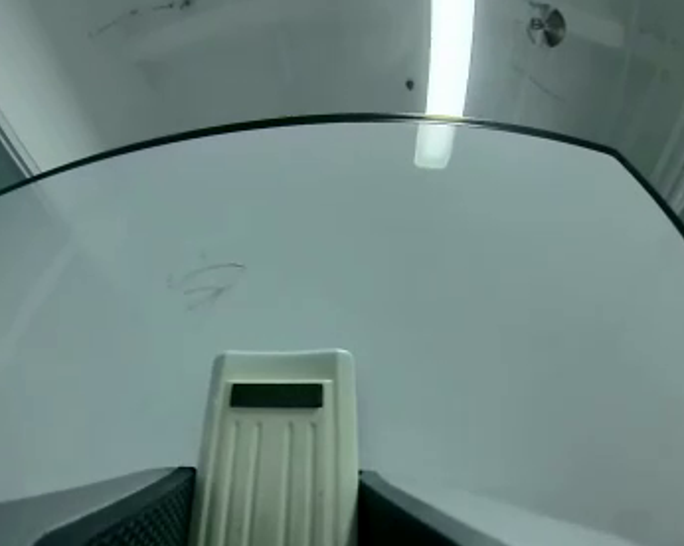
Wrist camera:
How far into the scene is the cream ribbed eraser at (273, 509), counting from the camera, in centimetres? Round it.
7 cm.

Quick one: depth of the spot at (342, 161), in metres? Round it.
0.28 m.

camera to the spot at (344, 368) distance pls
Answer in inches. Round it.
4 in.

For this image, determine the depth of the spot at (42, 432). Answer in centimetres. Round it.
10 cm.

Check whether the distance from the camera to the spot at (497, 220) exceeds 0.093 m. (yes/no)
Yes.

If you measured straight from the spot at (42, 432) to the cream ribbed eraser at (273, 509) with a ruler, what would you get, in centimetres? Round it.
15 cm.

